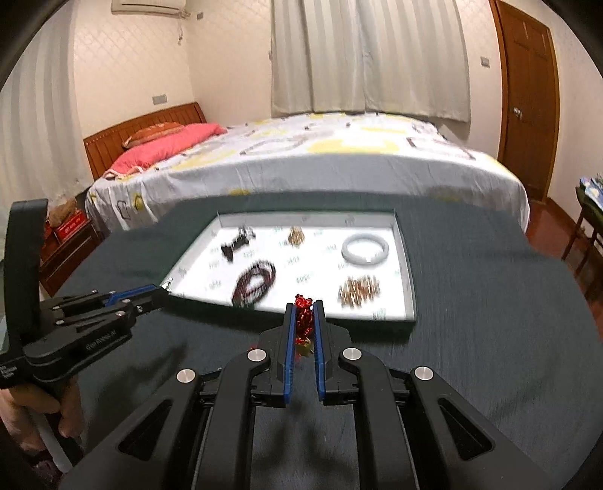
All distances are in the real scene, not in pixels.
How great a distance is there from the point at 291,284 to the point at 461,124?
200.6 centimetres

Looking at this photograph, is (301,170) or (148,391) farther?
(301,170)

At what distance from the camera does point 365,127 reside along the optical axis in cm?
91.4

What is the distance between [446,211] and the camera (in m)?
0.411

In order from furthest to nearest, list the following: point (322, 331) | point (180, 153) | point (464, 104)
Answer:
1. point (464, 104)
2. point (180, 153)
3. point (322, 331)

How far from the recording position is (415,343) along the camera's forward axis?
0.205 m

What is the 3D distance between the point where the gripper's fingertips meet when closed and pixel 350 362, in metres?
0.060

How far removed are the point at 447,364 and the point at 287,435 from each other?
0.164 meters

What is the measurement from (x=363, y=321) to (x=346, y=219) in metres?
0.207

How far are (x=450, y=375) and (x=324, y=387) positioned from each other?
18.6 centimetres

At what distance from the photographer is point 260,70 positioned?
1.532 m

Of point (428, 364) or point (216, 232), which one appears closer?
point (428, 364)

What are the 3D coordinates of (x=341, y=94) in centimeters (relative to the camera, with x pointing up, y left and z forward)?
(123.3, -28.5, 147.5)

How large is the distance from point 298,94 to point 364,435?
2.034 metres

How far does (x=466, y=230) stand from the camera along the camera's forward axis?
35.1 centimetres

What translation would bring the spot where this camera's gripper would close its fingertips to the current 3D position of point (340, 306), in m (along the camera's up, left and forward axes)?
(-0.025, -0.040, 0.128)

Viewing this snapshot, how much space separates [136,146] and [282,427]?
1.656 metres

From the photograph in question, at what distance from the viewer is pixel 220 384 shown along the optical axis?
0.059m

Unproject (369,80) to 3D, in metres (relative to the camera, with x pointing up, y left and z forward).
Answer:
(1.327, -0.500, 1.362)

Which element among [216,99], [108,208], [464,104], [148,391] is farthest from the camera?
[216,99]

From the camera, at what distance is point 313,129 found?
988 mm

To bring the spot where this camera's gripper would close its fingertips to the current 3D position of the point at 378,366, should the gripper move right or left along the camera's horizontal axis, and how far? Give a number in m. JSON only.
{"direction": "right", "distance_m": 0.023}

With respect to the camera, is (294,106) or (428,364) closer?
(428,364)

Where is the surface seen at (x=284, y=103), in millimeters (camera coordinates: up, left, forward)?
(1248, 172, 1641)

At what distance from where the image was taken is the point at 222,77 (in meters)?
1.611

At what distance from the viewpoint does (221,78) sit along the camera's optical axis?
1.615 metres

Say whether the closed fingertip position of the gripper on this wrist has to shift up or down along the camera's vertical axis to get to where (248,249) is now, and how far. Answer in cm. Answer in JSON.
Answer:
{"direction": "up", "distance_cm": 4.1}
